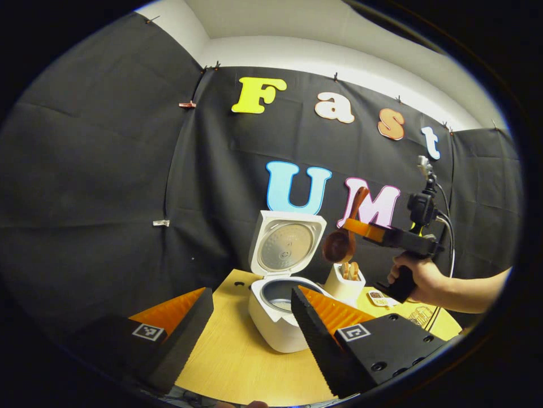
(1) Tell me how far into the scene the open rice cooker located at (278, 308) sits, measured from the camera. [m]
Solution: 0.408
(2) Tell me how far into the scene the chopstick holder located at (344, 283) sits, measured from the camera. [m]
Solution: 0.607
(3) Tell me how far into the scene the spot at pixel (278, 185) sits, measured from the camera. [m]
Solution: 0.914
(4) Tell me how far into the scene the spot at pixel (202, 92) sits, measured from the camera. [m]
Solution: 0.861
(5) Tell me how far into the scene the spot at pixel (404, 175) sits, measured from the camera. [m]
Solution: 0.904
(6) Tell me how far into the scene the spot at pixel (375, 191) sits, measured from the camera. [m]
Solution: 0.913
